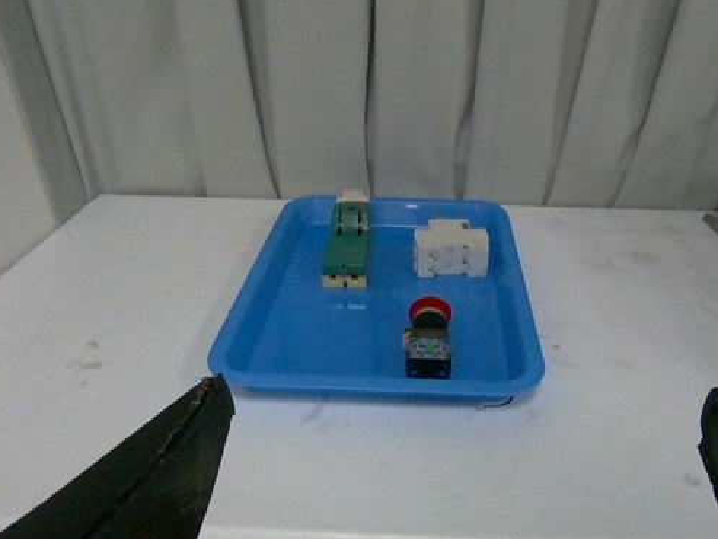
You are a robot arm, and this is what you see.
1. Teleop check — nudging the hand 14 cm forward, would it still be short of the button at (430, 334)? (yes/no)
yes
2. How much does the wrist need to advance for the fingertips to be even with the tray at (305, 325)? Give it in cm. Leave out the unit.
35.9
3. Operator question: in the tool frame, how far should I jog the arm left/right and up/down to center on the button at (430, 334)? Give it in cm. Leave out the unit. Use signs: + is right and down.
[1.3, 22.3]
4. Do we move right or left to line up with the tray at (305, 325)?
left
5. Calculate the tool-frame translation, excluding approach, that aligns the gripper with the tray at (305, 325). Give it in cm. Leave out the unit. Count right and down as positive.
[-10.0, 25.2]
